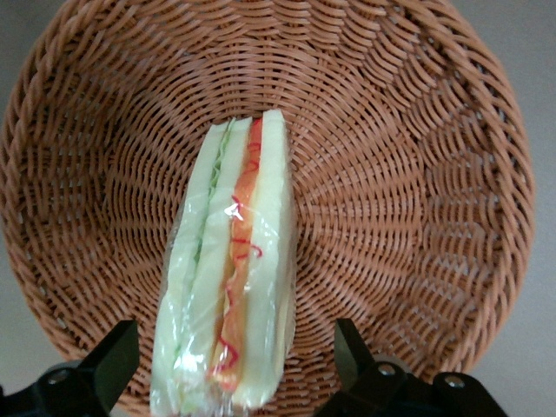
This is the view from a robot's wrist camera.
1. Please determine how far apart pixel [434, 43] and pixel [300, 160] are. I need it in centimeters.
9.6 cm.
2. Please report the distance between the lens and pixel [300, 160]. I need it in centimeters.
21.7 cm.
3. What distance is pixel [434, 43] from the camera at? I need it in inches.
6.3 in.
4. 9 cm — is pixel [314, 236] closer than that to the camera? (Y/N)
N.
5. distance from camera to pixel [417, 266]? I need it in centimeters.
21.7 cm.
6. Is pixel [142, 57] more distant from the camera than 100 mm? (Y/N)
Y.
